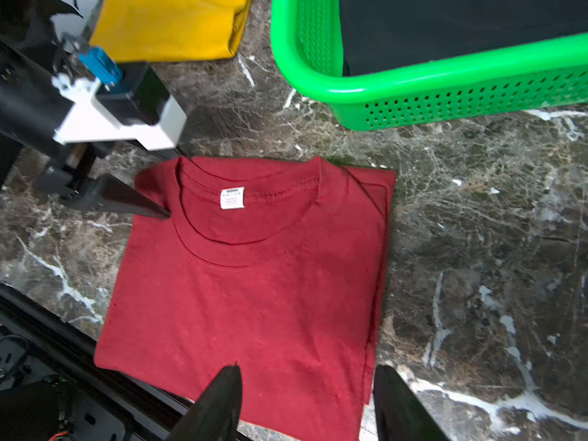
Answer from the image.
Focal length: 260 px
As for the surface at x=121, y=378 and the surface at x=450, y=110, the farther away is the surface at x=121, y=378.
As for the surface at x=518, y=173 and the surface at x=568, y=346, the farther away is the surface at x=518, y=173.
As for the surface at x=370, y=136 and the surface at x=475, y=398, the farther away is the surface at x=370, y=136.
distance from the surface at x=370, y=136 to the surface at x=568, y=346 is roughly 21.4cm
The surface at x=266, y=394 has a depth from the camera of 21.9cm.
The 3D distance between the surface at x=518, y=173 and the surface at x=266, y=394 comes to 27.5cm.
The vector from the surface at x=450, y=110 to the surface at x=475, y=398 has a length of 20.7cm.
